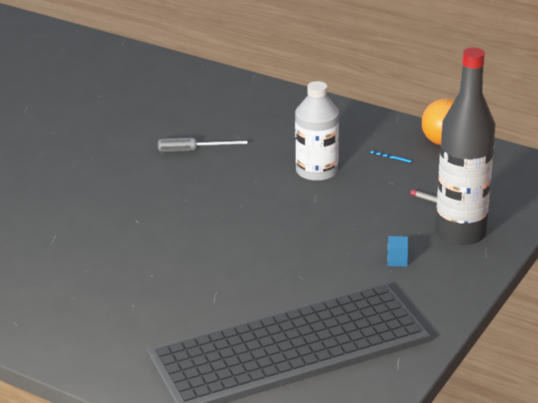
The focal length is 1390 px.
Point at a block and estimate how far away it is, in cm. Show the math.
Location: (398, 251)
Endpoints: (397, 237), (397, 265)
Size in the image = 265 − 237 = 28 px
True size ≈ 4.1 cm
Distance = focal length × true size / size in the image = 1390 × 4.1 / 28 = 203.5 cm
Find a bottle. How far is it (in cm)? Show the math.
Location: (317, 134)
Endpoints: (317, 81), (317, 180)
Size in the image = 180 − 81 = 99 px
True size ≈ 16.0 cm
Distance = focal length × true size / size in the image = 1390 × 16.0 / 99 = 224.6 cm
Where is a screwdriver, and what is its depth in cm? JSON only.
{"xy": [186, 144], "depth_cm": 227.5}
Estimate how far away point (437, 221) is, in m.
2.067
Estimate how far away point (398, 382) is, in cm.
180.2
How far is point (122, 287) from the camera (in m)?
1.982
